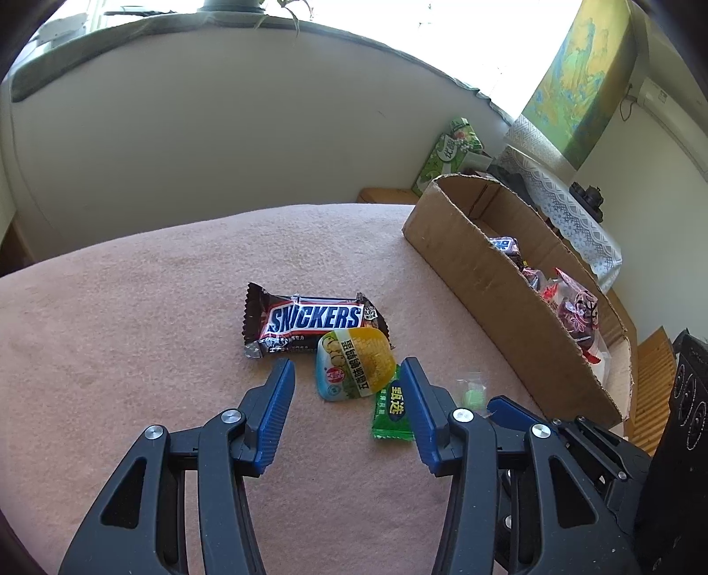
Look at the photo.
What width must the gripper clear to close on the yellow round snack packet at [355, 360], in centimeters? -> About 4.0 cm across.
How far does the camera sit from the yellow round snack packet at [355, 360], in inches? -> It's 5.1 in away.
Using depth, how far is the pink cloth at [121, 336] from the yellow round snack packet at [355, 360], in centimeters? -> I get 13.0 cm.
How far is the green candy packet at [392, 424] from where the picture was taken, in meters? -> The depth is 0.129 m.
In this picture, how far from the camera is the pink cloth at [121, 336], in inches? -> About 4.3 in from the camera.
